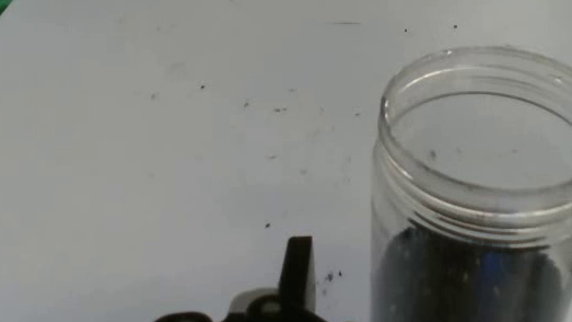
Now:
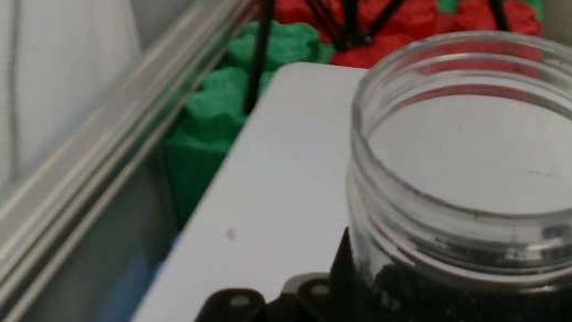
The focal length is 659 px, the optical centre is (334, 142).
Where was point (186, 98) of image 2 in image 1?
out of view
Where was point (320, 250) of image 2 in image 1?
[85, 122]
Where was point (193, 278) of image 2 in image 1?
out of view
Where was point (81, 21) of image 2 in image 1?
out of view
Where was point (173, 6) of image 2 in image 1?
out of view
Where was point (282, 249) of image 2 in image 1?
[39, 126]
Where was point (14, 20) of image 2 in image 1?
out of view
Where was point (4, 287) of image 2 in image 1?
out of view
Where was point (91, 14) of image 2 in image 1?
out of view
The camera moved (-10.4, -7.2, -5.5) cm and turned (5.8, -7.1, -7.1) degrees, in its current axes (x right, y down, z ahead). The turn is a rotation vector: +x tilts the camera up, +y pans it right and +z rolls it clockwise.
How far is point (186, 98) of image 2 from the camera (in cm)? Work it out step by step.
In image 1: out of view, so can't triangulate
Estimated depth ≈ 84.2 cm
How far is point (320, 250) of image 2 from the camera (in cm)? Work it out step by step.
In image 1: (85, 122)
Lens distortion: small
Without the rotation = (85, 122) rotated by (-5.8, 7.1, 7.1) degrees = (175, 164)
Disparity in x = 175 - 320 = -145 px
Pixels from centre = 175 - 334 = -159 px
Depth = (focal length · move right - pixels from centre · move ahead) / disparity = (659 · (-10.4) - (-159) · (-5.5)) / (-145) = (-6853.6 - 874.5) / (-145) = -7728.1 / (-145) = 53.3 cm
